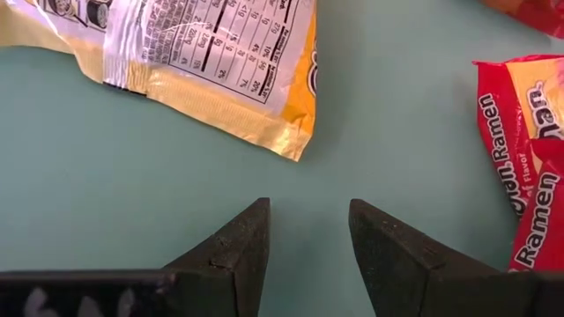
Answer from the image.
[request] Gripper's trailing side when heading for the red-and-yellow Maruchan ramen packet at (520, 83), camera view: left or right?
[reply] left
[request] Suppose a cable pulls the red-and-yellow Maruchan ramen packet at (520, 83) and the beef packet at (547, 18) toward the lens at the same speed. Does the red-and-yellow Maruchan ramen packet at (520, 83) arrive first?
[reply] yes
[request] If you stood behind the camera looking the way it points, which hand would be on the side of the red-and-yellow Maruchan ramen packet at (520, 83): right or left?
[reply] right
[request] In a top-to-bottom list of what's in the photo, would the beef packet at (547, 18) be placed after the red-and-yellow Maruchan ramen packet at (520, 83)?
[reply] no
